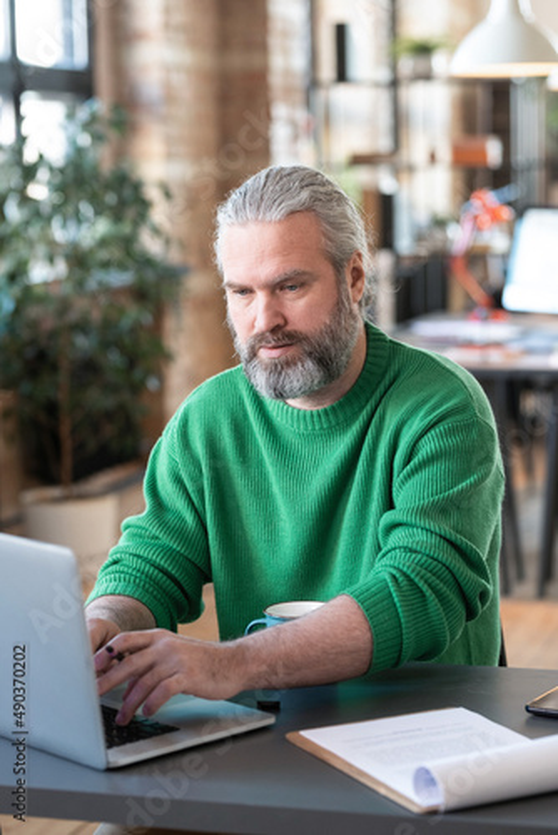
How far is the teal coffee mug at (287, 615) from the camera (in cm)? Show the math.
Edge pixels: (246, 626), (323, 602)
Physical span ~ 8.8 cm
Span in pixels = sqrt((323 - 246)**2 + (626 - 602)**2) = 81 px
Focal length ~ 2100 px
Depth = focal length * physical span / span in pixels = 2100 * 8.8 / 81 = 228.1 cm
